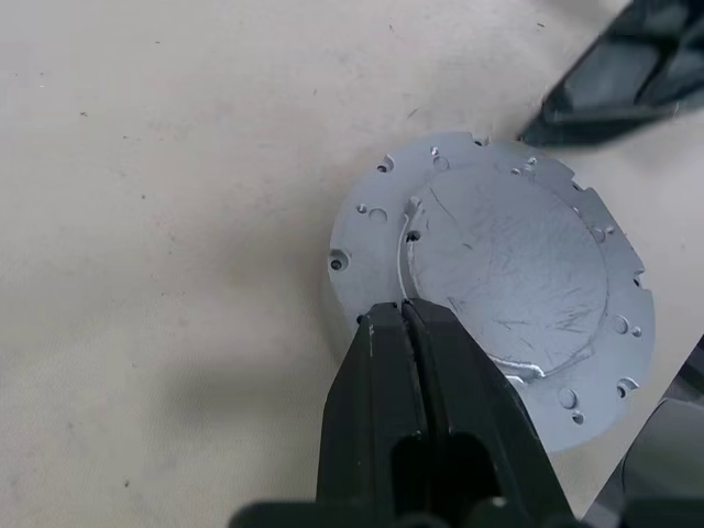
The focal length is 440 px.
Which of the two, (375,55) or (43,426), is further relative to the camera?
(375,55)

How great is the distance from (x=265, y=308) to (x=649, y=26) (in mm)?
120

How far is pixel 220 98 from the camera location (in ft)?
0.52

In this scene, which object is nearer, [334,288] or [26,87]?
[334,288]

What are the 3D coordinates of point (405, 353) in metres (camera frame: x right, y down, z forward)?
(0.009, 0.015, 0.074)

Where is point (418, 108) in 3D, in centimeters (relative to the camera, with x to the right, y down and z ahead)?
(2.7, -6.6, 17.9)

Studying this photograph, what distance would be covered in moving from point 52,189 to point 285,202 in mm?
72

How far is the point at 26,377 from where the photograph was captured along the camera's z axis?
11.3cm

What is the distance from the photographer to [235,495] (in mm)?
115

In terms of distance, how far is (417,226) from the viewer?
114 millimetres

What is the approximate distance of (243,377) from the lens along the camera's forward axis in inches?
4.93

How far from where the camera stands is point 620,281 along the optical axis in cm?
12.0

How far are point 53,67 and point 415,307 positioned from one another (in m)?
0.15

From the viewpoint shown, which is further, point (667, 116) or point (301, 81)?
point (301, 81)

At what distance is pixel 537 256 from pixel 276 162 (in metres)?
0.09

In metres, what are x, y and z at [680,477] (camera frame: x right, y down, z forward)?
(0.204, 0.132, 0.269)

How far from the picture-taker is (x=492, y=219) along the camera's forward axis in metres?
0.12

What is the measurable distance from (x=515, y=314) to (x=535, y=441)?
51mm

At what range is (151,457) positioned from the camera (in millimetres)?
114

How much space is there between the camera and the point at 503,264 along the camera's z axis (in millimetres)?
113

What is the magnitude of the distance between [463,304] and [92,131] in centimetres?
13.0

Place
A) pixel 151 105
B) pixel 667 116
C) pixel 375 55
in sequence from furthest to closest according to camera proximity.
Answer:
1. pixel 375 55
2. pixel 151 105
3. pixel 667 116

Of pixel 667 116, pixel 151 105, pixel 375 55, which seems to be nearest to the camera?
pixel 667 116
